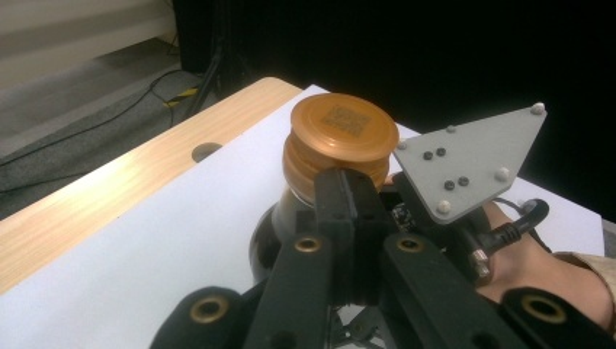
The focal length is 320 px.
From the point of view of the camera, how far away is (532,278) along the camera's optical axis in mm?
177

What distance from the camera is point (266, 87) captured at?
0.61 metres

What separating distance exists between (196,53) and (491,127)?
1.69 metres

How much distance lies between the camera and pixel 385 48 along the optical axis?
2.938 ft

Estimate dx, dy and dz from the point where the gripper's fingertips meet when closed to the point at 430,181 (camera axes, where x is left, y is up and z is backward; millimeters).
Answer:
(-48, 5, -34)

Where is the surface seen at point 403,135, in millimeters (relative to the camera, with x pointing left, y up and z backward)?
(-161, 66, -535)

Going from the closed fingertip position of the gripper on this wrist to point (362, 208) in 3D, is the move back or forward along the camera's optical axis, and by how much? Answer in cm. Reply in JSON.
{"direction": "back", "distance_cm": 3.0}

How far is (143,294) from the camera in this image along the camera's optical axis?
29.3 cm

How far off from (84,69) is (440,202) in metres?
2.11

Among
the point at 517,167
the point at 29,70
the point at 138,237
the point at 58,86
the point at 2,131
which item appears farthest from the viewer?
the point at 58,86

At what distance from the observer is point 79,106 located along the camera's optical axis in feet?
4.90

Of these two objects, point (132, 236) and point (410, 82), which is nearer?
point (132, 236)

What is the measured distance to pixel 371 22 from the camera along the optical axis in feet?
2.89

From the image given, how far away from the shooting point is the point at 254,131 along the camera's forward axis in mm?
482

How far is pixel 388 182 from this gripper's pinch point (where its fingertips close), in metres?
0.11

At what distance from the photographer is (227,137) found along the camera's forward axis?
1.626 feet

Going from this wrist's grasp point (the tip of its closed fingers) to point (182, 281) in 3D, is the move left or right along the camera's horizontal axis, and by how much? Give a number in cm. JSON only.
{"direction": "left", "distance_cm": 13.3}

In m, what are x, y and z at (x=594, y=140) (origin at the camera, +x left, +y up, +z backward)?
(-0.651, 0.078, -0.710)

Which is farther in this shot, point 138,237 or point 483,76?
point 483,76

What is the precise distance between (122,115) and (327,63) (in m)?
1.06

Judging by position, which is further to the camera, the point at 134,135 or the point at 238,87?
the point at 238,87

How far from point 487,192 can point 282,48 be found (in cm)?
114.6

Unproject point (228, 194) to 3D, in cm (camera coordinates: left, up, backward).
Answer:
(9.8, -2.4, -39.0)

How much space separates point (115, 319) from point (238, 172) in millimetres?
209

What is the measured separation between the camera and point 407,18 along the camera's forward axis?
812mm

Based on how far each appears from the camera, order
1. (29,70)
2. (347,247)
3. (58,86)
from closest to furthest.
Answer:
1. (347,247)
2. (29,70)
3. (58,86)

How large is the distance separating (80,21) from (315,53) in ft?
3.25
